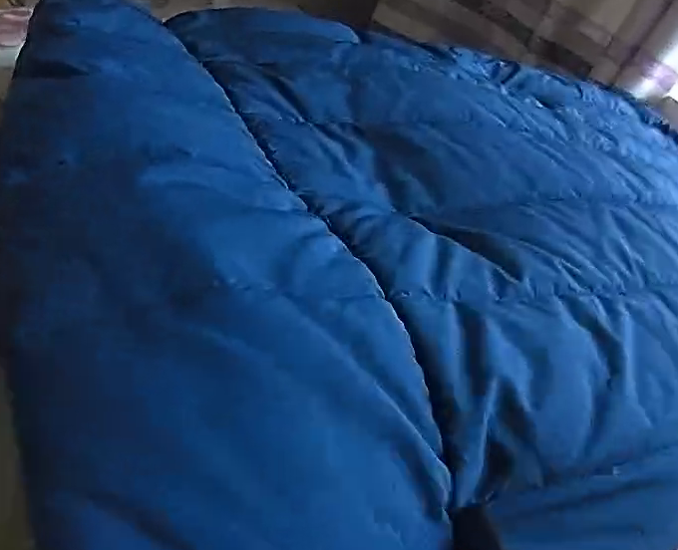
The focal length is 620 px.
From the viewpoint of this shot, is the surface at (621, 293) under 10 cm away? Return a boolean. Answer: False
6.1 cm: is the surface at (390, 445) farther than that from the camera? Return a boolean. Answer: True
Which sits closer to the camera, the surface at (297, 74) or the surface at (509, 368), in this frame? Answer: The surface at (509, 368).
